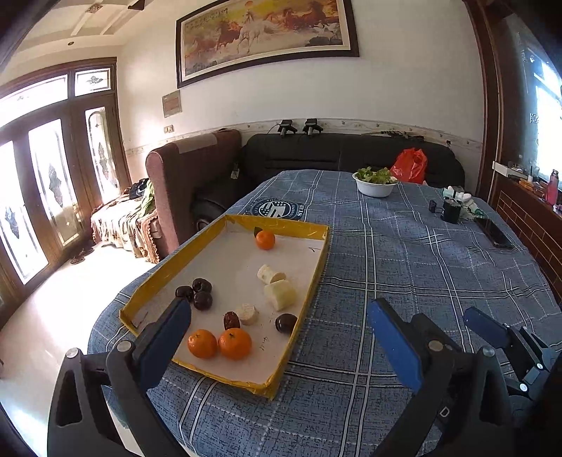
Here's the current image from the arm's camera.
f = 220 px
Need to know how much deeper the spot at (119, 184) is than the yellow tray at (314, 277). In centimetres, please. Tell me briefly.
223.6 cm behind.
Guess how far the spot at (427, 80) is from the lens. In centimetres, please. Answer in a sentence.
Its depth is about 112.9 cm.
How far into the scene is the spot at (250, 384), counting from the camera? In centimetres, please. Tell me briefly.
Around 15.8 cm.
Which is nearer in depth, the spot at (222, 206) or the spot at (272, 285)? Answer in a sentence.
The nearer one is the spot at (272, 285).
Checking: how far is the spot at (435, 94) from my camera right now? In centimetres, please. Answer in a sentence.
The spot at (435, 94) sits about 116.4 cm away.
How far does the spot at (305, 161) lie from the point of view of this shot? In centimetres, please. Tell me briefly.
About 160.6 cm.
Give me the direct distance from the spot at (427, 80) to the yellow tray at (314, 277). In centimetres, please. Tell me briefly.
About 200.0 cm, straight-line.
